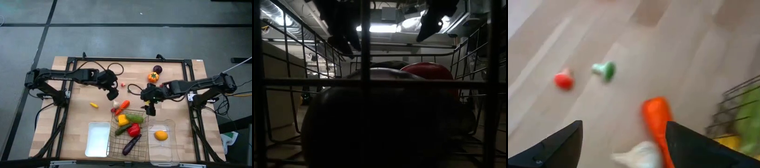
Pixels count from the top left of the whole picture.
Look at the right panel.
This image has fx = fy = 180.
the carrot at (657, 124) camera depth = 24.1 cm.
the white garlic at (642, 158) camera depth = 22.3 cm.
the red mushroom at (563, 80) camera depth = 24.3 cm.
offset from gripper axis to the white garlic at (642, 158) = Right: 3.3 cm; down: 9.3 cm.
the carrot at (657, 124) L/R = Right.
